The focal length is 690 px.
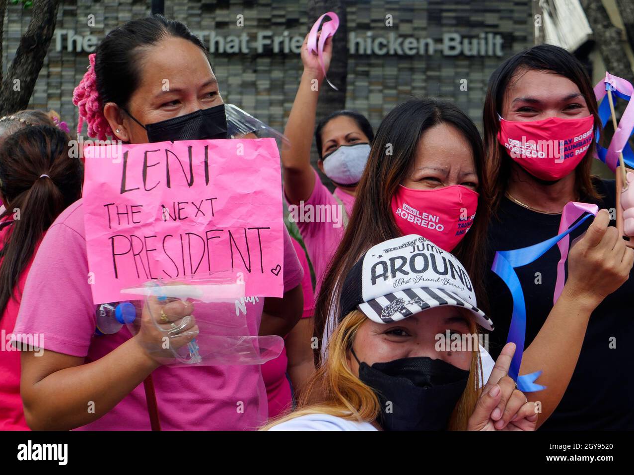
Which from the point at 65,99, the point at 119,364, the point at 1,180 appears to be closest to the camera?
the point at 119,364

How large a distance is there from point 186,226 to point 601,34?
4240 millimetres

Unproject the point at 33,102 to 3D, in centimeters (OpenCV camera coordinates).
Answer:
(-360, -171, 880)

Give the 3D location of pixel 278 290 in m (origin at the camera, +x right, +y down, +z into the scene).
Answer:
(-0.11, 0.15, 1.95)

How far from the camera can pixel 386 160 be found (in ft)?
7.72

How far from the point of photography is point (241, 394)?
6.80ft

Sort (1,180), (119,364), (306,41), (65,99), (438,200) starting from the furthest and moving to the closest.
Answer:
(65,99), (306,41), (1,180), (438,200), (119,364)

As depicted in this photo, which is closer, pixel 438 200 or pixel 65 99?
pixel 438 200

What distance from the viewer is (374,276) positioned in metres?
1.87

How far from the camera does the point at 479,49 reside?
9.69 meters

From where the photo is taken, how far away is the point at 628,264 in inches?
79.8

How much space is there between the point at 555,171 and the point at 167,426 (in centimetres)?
162

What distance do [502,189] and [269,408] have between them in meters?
1.35

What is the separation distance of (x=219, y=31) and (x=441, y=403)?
27.8ft

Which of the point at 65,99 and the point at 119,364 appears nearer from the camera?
the point at 119,364

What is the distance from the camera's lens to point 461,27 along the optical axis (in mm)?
9693

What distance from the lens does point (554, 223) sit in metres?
2.56

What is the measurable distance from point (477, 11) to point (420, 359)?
8.90 meters

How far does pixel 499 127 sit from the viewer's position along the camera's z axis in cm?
267

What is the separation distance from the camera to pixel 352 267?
211cm

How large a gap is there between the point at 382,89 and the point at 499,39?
1.79m

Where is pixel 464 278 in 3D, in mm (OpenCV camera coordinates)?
(412, 114, 1939)

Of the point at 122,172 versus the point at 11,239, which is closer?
the point at 122,172
